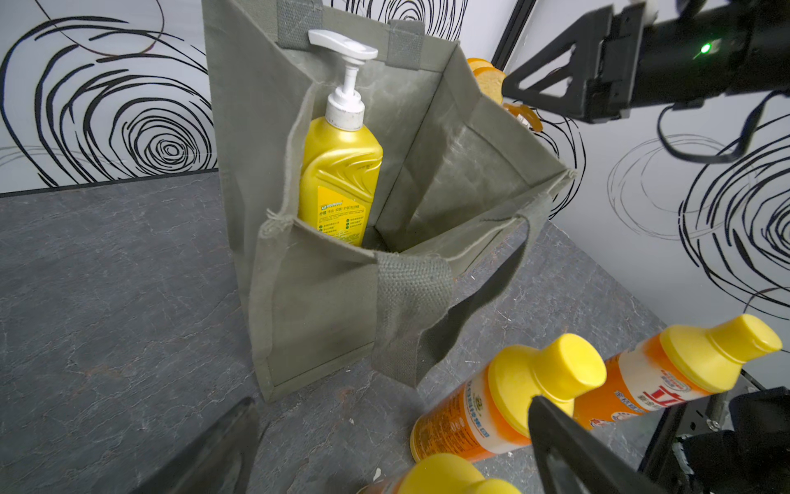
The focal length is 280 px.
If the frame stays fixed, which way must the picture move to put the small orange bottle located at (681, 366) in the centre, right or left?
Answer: left
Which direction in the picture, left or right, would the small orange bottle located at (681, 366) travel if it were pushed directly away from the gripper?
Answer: right
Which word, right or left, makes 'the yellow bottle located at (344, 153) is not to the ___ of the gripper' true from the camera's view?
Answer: right
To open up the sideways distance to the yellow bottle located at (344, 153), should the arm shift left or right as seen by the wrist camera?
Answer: right
